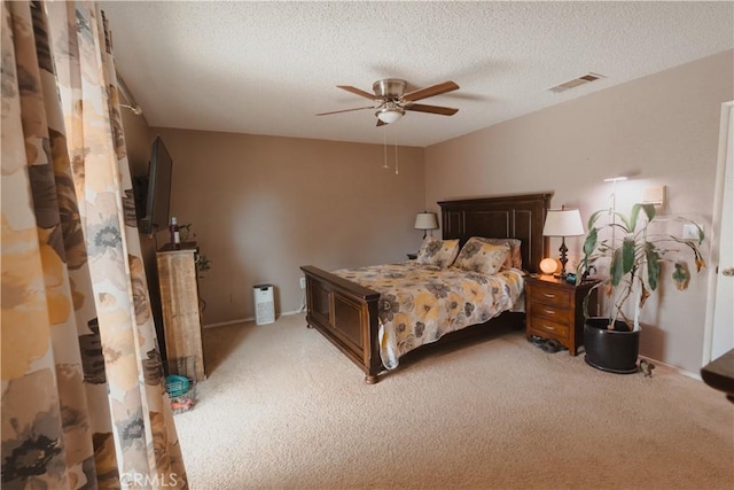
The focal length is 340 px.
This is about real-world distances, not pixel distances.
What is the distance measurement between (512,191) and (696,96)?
182 cm

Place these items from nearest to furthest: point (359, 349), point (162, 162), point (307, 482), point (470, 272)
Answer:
point (307, 482) → point (162, 162) → point (359, 349) → point (470, 272)

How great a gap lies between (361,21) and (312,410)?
2.56 m

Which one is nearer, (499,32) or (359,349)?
(499,32)

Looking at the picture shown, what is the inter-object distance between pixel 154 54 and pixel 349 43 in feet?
4.32

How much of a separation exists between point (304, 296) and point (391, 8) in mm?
3833

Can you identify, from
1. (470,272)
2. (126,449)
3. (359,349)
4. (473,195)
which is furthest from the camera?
(473,195)

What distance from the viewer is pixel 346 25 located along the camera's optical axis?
2.01m

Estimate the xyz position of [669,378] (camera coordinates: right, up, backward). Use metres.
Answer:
(2.42, -1.07, -2.71)

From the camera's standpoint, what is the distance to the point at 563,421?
2.21 metres

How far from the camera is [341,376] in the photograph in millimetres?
2930

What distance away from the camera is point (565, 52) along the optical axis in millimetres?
2404

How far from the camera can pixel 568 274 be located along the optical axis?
3.39 m

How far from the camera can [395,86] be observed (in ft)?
9.10

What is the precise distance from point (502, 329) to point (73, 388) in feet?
12.6

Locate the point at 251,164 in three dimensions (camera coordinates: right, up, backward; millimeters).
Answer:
(-1541, 1073, -4527)

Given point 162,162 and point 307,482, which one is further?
point 162,162

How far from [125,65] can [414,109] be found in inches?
88.0

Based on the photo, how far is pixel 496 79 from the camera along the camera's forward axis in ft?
9.41

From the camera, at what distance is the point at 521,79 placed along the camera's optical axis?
2.88 m

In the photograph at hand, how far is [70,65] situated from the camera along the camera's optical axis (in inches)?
41.6

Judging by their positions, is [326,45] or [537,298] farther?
[537,298]

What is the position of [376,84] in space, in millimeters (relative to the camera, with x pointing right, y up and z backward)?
(80, 1314, -2771)
